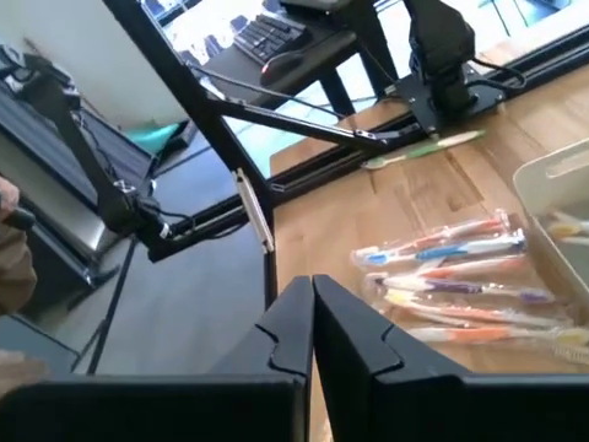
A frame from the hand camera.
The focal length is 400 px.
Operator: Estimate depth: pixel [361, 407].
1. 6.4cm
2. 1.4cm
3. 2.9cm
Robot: 1. 6.4cm
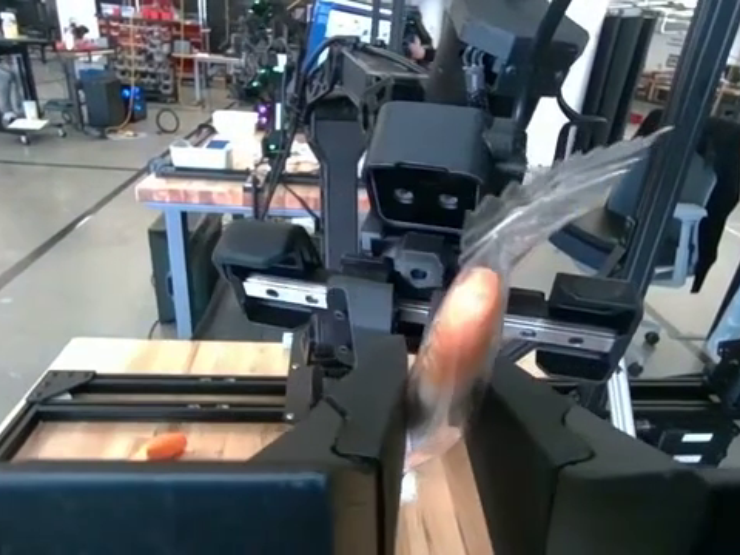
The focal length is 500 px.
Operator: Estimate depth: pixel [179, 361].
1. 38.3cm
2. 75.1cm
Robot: 2. 75.1cm
